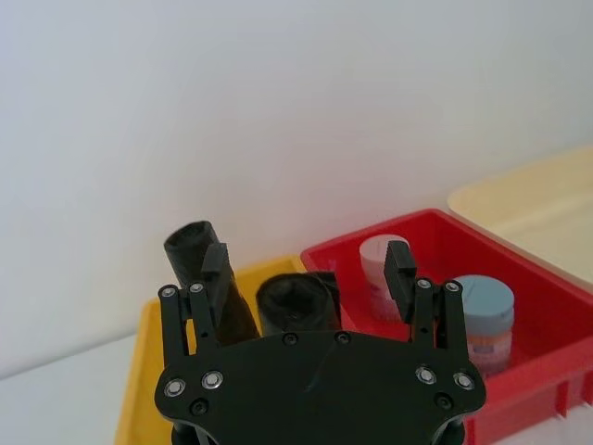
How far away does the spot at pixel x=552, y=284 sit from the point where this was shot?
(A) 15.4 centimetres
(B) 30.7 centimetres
B

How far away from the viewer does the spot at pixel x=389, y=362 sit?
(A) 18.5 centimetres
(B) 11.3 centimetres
B

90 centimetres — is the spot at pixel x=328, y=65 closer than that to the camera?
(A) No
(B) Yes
B

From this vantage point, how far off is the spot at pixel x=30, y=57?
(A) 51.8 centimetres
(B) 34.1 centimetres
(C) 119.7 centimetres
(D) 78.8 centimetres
B

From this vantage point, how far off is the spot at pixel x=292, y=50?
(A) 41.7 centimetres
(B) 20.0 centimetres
A

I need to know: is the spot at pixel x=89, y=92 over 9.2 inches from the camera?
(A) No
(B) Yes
B

